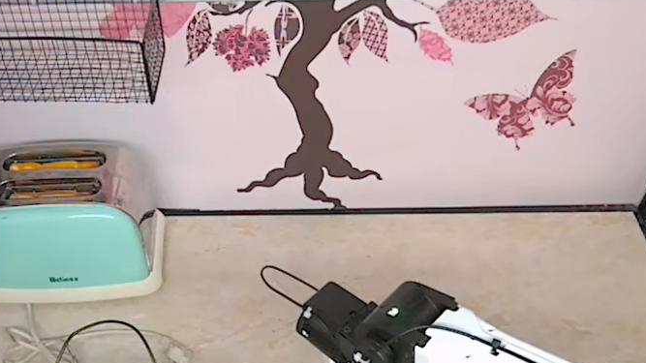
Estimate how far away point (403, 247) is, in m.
1.187
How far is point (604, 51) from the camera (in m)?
1.054
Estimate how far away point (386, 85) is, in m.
1.095
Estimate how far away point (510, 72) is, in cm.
107.9
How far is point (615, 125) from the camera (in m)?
1.147
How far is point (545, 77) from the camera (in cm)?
108.6
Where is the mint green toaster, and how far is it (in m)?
(68, 212), 1.010 m
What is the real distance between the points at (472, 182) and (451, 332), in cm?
71.9
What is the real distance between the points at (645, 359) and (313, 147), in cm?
61.2
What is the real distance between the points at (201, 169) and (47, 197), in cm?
29.9
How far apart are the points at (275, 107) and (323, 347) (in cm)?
54.6
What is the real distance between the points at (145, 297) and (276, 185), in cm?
30.9
